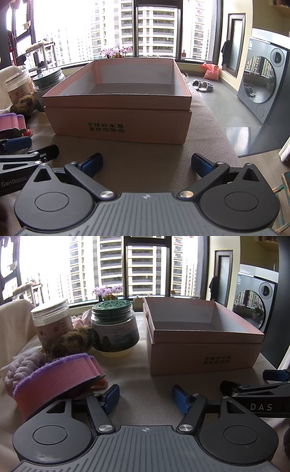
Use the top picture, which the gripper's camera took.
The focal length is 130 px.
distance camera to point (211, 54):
193.6 centimetres.
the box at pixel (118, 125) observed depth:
16.4 centimetres.
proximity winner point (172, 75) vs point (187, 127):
Point (187, 127).
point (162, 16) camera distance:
159.5 centimetres.
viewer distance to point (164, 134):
16.7 centimetres.
